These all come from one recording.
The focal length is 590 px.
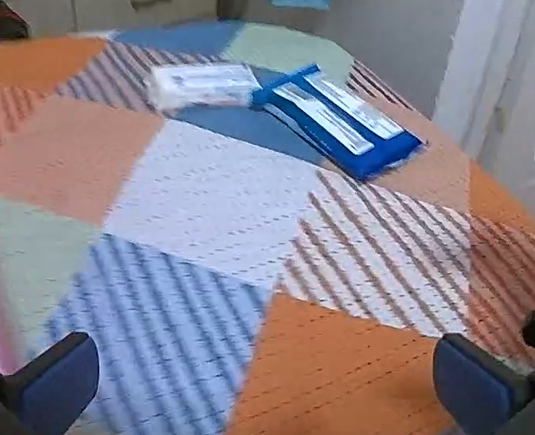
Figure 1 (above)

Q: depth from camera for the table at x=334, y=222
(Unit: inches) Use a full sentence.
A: In camera coordinates, the table at x=334, y=222 has a depth of 16 in.
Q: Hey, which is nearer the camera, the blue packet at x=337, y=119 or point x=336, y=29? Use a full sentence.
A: When the blue packet at x=337, y=119 and point x=336, y=29 are compared by distance to the camera, the closer is the blue packet at x=337, y=119.
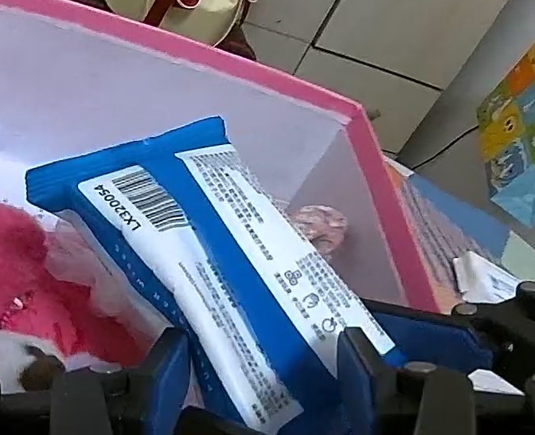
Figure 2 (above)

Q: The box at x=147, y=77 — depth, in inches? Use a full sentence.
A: The distance from the camera to the box at x=147, y=77 is 11 in.
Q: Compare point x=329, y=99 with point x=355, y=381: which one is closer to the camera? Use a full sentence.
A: In the comparison between point x=329, y=99 and point x=355, y=381, the closer to the camera is point x=355, y=381.
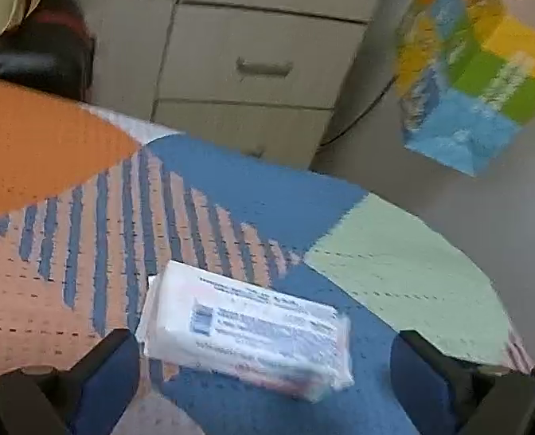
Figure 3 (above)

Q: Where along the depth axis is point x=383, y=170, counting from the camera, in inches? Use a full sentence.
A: The image puts point x=383, y=170 at a depth of 39 in.
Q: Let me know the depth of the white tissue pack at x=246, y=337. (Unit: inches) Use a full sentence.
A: Seen from the camera, the white tissue pack at x=246, y=337 lies at a depth of 9 in.
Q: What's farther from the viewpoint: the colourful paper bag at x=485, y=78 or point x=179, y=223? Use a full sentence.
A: From the camera's viewpoint, the farther of the colourful paper bag at x=485, y=78 and point x=179, y=223 is the colourful paper bag at x=485, y=78.
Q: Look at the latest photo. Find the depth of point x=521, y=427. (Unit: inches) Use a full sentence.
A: The camera is separated from point x=521, y=427 by 3 in.
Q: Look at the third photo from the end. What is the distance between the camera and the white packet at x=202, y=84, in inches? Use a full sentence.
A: From where the picture was taken, the white packet at x=202, y=84 is about 19 in away.
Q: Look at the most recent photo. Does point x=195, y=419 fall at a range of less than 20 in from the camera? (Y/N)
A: Y
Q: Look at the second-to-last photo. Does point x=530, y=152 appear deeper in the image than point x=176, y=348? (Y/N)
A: Y
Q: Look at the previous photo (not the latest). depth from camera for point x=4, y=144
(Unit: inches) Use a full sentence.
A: The range from the camera to point x=4, y=144 is 12 in.
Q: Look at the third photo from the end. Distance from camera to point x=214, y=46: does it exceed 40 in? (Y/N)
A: N
